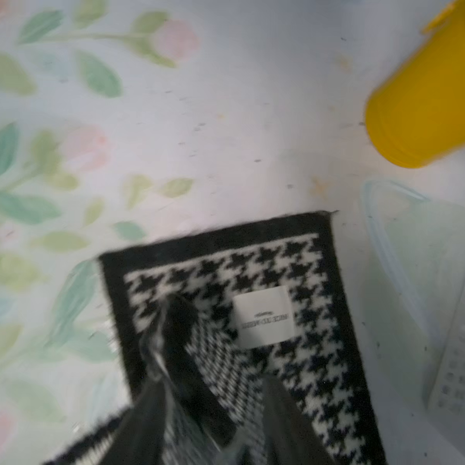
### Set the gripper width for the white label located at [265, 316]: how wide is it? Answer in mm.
51 mm.

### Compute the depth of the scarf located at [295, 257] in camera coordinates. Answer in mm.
235 mm.

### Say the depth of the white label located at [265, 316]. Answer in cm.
21.9 cm.

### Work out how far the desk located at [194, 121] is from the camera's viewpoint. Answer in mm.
248 mm.

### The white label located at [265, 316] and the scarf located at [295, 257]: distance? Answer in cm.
5.6 cm.

